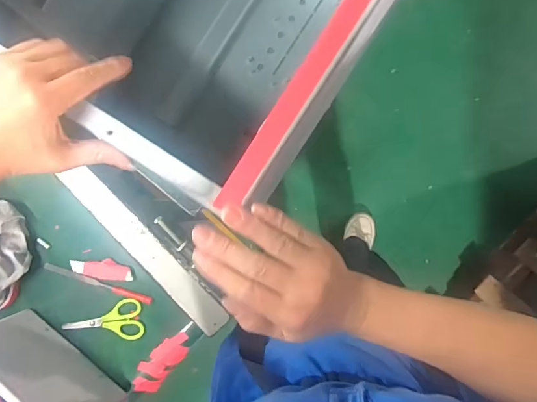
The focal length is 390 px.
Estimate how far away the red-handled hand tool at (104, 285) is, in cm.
58.6
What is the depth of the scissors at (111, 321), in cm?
58.0
